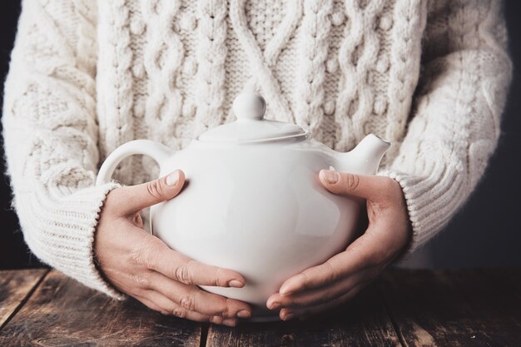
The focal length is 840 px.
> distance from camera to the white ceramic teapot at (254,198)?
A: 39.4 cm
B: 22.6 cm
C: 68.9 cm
C
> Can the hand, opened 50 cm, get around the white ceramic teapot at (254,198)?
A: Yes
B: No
A
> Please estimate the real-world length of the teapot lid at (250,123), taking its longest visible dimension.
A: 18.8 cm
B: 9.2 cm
B
